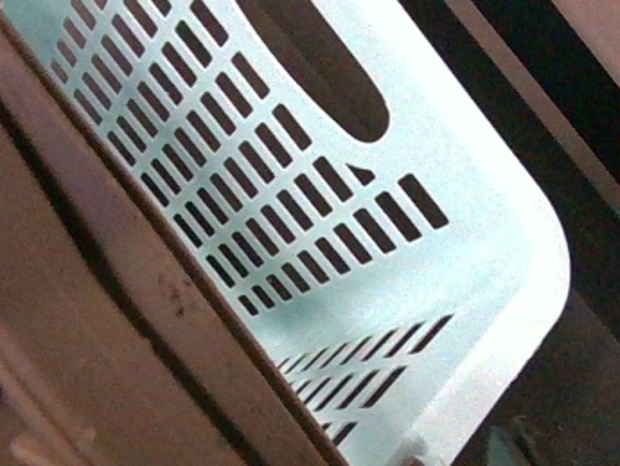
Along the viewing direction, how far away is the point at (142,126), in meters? 0.354 m.
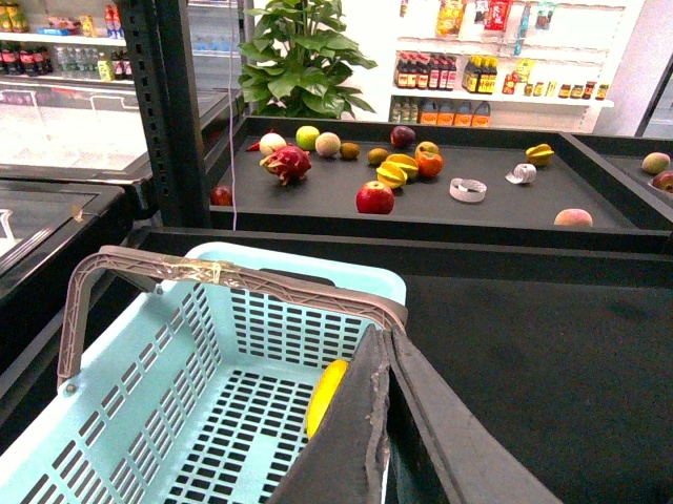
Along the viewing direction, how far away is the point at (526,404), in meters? 0.625 m.
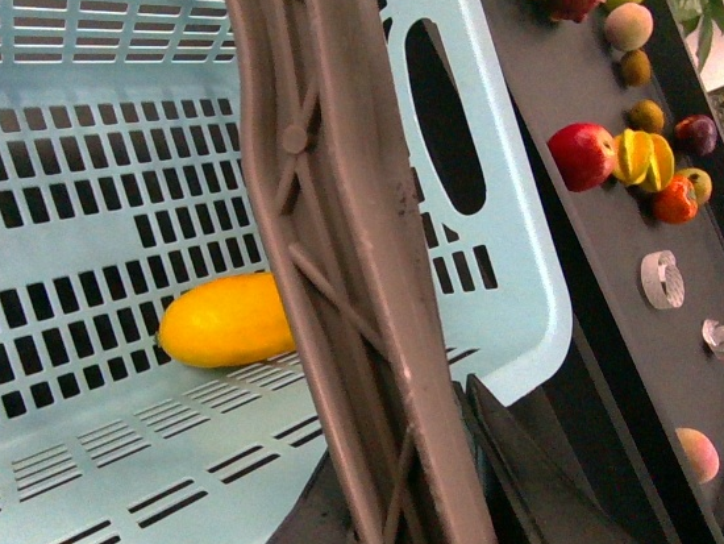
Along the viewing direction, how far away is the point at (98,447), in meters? 0.256 m.
